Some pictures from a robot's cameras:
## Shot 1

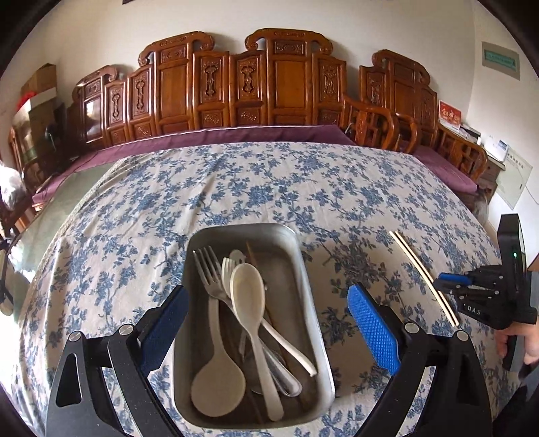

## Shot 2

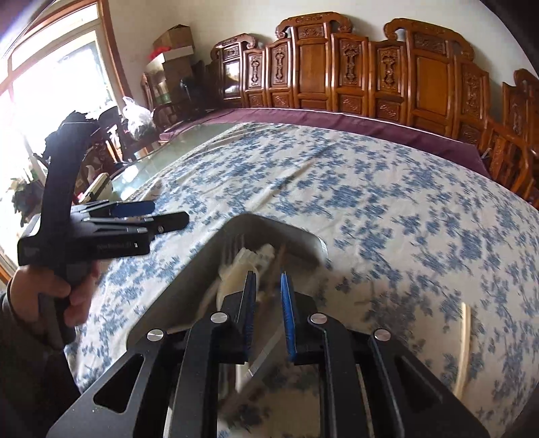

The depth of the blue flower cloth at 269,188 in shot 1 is 15.6 inches.
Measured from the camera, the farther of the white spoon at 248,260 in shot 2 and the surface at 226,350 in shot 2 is the white spoon at 248,260 in shot 2.
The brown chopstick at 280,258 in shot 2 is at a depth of 8.8 inches.
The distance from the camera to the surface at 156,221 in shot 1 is 12.9 inches.
